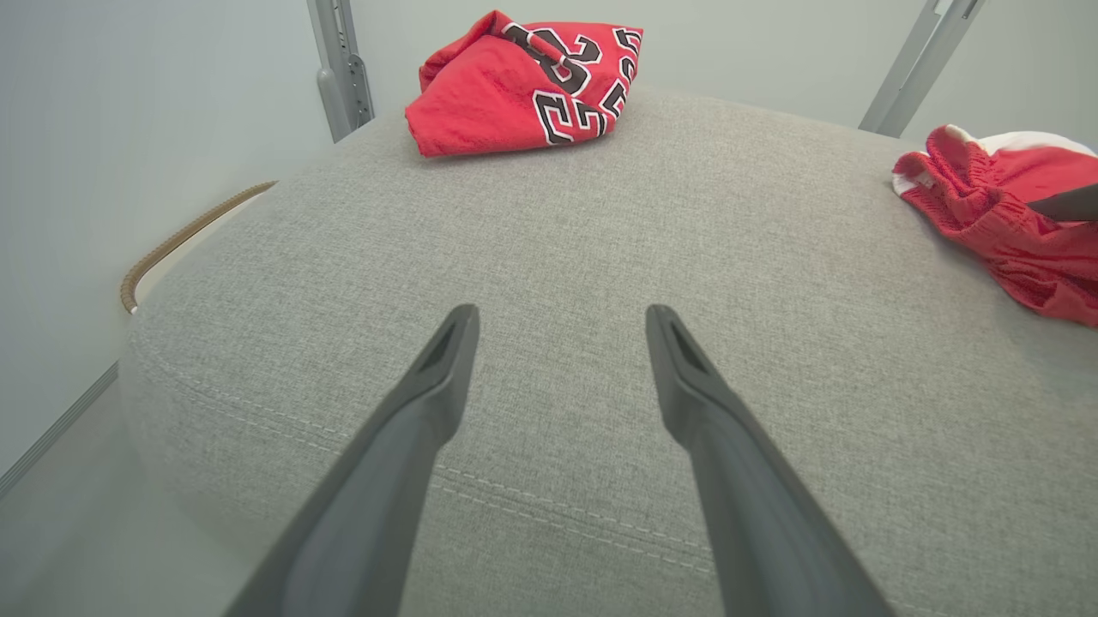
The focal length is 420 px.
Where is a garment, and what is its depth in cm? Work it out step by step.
Position in the image: (524, 84)
Endpoints: (421, 86), (637, 72)
Apparent size = sqrt((637 - 421)^2 + (86 - 72)^2) = 216 px
Real size ≈ 16.9 cm
Depth = focal length * real size / apparent size = 420 * 16.9 / 216 = 32.9 cm
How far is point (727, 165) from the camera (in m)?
0.322
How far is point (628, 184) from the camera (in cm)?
29.3
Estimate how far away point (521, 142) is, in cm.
30.3
